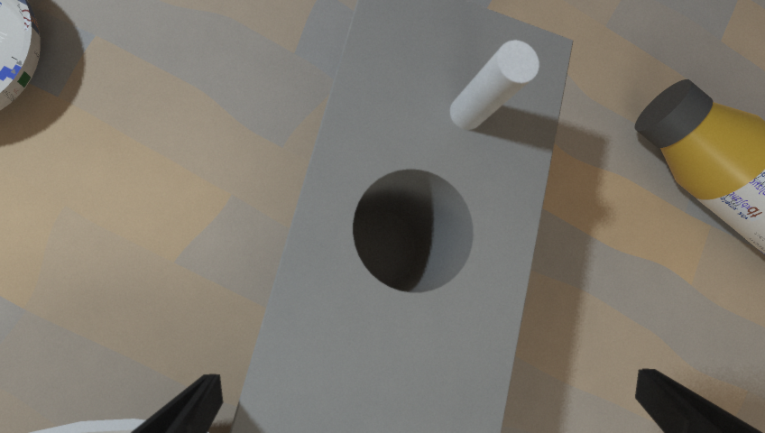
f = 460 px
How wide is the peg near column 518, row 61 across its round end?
About 1.1 centimeters
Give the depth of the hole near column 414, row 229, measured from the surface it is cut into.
About 6.7 centimeters
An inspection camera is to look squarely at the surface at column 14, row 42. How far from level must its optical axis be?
About 90°
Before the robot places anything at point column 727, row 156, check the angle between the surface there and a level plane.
About 44°
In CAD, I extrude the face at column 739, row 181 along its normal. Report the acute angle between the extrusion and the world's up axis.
About 53°
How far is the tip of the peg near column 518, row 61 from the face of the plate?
About 3.4 centimeters
